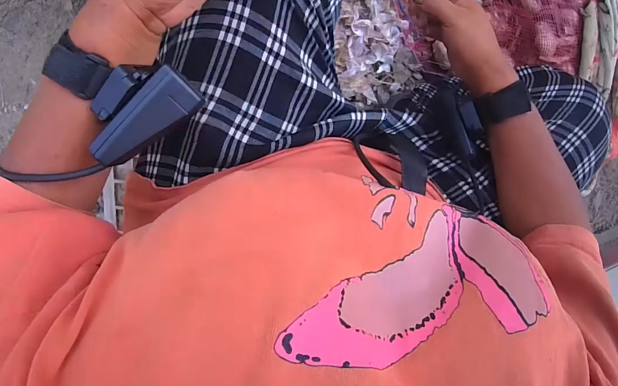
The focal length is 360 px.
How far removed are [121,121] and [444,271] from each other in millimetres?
204

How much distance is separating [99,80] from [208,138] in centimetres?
10.3

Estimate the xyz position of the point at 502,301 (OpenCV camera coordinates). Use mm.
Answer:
(111, 59, 171)

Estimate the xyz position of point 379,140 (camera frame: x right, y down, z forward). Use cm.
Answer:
(6.9, -4.9, 33.8)

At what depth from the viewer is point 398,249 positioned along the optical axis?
19.5 centimetres

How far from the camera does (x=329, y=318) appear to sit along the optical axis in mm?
141

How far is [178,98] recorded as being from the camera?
18.2 centimetres

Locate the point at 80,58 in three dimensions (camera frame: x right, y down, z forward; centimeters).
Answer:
(-12.6, -7.7, 16.0)

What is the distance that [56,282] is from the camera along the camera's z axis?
14.5 centimetres

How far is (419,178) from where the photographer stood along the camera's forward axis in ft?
0.932

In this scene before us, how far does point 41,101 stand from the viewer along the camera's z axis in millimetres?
170

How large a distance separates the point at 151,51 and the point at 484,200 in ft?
1.101

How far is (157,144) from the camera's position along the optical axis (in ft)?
0.918

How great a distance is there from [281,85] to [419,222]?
5.90 inches

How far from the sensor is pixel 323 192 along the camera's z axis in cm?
19.4

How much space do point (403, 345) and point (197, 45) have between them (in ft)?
0.797

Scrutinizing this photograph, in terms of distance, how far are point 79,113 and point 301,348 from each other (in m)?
0.179

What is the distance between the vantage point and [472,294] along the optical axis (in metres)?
0.179
